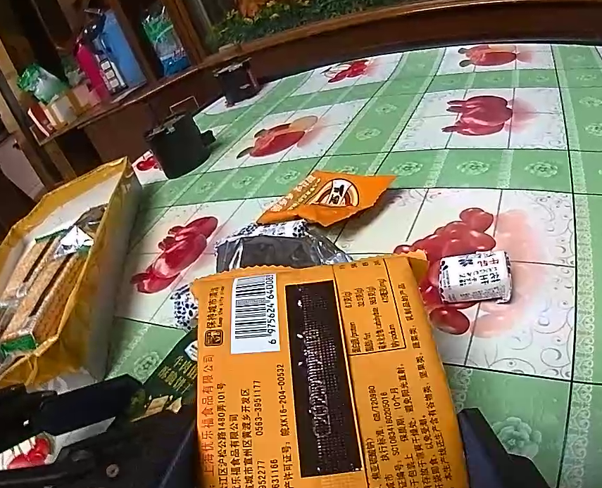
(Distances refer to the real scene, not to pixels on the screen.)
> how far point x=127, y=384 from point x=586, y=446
20.5 cm.
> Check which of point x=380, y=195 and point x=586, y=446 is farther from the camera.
Point x=380, y=195.
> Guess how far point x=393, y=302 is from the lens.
12.4 cm.
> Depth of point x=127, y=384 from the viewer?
19.4 cm.
